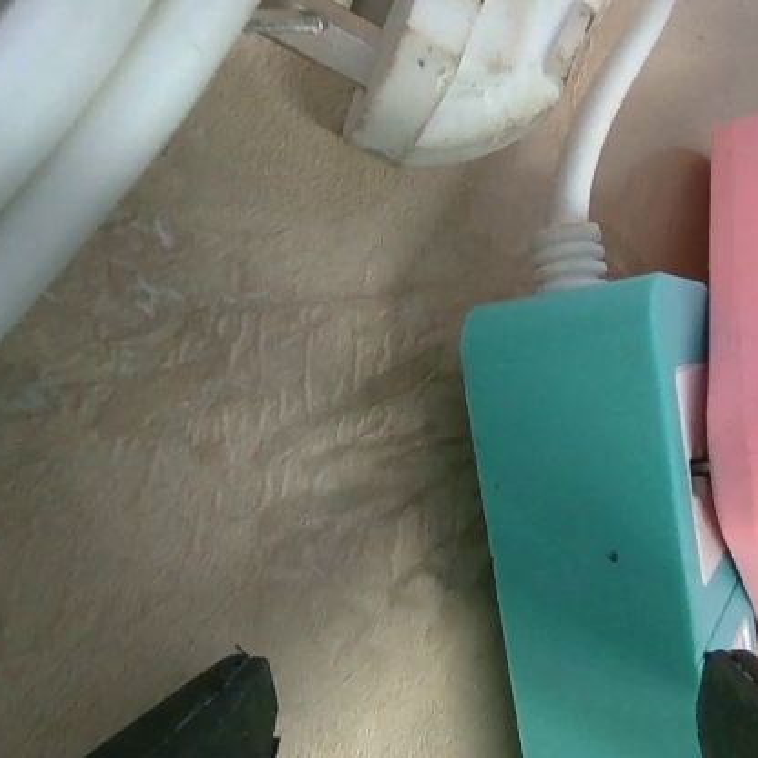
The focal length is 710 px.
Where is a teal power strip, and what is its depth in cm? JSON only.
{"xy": [613, 596], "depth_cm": 10.6}
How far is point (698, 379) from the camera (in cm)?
11.4
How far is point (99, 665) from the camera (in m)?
0.087
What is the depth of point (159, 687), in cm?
9.2
